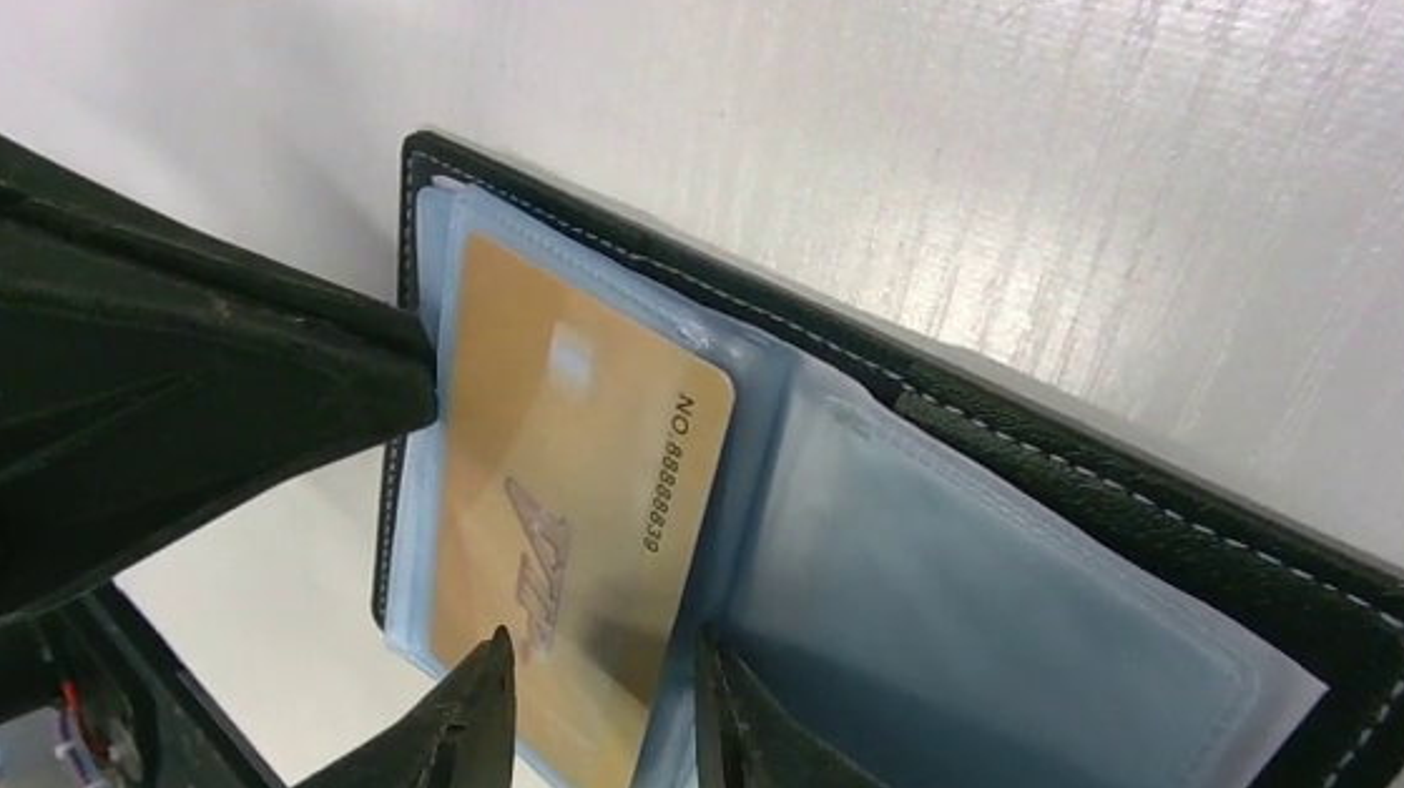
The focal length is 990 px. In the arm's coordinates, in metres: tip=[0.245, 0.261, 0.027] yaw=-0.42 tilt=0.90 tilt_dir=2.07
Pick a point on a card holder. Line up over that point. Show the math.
Card holder: at (1186, 661)
Spot straight below the gripper: (626, 654)
Error right in the image: about 0.074 m
Error up in the image: about 0.025 m
Image right, in the arm's axes = (cos(yaw), sin(yaw)) = (cos(-0.42), sin(-0.42)) = (0.913, -0.408)
Image up, in the arm's axes = (-sin(yaw), cos(yaw)) = (0.408, 0.913)
Move = error right * image right + error up * image up = 0.074 * (0.913, -0.408) + 0.025 * (0.408, 0.913) = (0.078, -0.007) m
New position = tip + move = (0.245, 0.261) + (0.078, -0.007) = (0.323, 0.254) m
Distance to move = sqrt(0.078^2 + (-0.007)^2) = 0.078 m
Lined up before moving (within 0.02 m)? 0.078 >= 0.02, so no
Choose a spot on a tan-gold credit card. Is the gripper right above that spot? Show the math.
Tan-gold credit card: at (583, 422)
Spot straight below the gripper: (626, 654)
Error right in the image: about -0.009 m
Error up in the image: about 0.034 m
Image right, in the arm's axes = (cos(yaw), sin(yaw)) = (cos(-0.42), sin(-0.42)) = (0.913, -0.408)
Image up, in the arm's axes = (-sin(yaw), cos(yaw)) = (0.408, 0.913)
Move = error right * image right + error up * image up = -0.009 * (0.913, -0.408) + 0.034 * (0.408, 0.913) = (0.006, 0.035) m
New position = tip + move = (0.245, 0.261) + (0.006, 0.035) = (0.251, 0.296) m
Distance to move = sqrt(0.006^2 + 0.035^2) = 0.036 m
Lined up (within 0.02 m)? 0.036 >= 0.02, so no
